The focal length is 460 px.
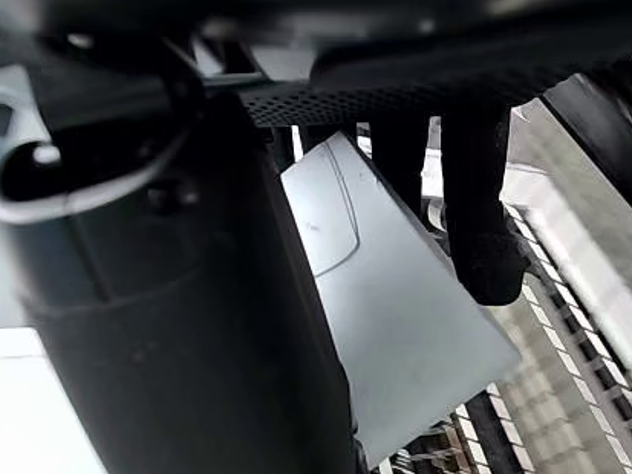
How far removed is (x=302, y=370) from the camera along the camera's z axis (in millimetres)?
62

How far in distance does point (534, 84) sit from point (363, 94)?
3.2 centimetres

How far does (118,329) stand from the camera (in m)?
0.053

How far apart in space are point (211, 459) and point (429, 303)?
55mm

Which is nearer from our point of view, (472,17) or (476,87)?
(472,17)

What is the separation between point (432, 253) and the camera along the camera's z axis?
0.326 ft

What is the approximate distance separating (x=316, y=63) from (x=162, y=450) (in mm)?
51

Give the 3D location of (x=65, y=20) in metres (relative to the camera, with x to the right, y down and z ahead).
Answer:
(-0.025, -0.021, 0.049)

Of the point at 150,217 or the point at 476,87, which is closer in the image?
the point at 150,217

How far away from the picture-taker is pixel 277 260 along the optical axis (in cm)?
6.0

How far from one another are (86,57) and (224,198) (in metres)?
0.019

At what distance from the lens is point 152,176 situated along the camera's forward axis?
0.049 m

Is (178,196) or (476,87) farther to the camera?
(476,87)

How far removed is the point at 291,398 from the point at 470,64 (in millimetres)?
49

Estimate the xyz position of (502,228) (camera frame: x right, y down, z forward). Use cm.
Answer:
(5.2, -0.2, 12.4)

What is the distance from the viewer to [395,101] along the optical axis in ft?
0.292

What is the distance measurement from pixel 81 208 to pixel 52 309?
0.47 inches

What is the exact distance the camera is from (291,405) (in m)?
0.060

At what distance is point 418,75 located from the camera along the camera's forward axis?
0.061 metres

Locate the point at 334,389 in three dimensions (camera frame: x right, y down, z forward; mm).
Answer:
(3, 24, 70)

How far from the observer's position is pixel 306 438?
0.063m
